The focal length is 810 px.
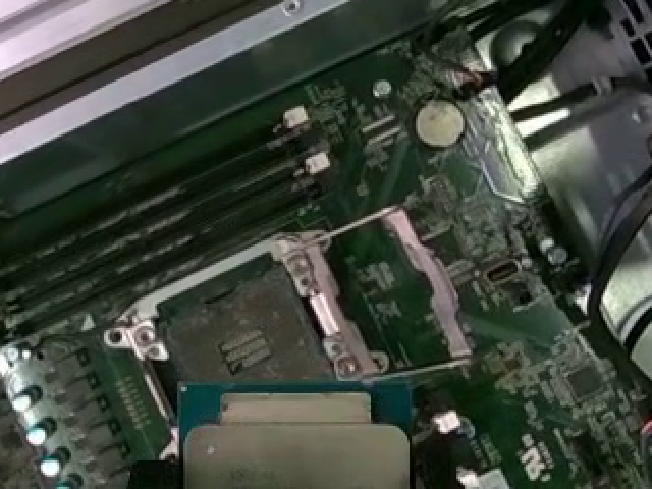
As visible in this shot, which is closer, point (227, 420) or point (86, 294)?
point (227, 420)

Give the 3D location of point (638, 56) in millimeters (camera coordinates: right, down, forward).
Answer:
(134, -81, 354)

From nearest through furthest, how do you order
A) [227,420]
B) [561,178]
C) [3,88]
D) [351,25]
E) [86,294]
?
[227,420]
[3,88]
[351,25]
[86,294]
[561,178]

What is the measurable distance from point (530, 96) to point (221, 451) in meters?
0.26

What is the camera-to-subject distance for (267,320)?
0.34 meters

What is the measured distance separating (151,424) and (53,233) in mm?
89

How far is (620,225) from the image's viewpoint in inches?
11.72

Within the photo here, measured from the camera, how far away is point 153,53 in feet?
0.62

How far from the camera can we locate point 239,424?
0.15 meters

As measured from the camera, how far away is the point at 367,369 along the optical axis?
33.2 centimetres

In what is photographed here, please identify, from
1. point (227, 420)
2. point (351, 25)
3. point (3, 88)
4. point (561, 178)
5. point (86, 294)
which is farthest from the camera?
point (561, 178)

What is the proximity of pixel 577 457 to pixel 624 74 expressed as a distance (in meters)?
0.17

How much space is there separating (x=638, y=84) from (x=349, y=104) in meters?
0.12

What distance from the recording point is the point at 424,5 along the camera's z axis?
308mm

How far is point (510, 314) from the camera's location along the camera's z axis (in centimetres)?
34.8

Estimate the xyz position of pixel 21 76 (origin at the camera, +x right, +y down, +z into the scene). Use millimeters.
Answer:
(-73, -40, 185)

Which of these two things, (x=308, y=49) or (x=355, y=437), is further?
(x=308, y=49)

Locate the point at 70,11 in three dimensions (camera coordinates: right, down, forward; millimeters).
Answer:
(-116, -106, 352)

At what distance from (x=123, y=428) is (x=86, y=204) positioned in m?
0.09

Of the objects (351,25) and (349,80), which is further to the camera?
(349,80)

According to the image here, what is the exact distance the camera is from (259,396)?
15.8 centimetres

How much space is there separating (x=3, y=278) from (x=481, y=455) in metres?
0.21

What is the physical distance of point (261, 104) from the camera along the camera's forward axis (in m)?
0.33
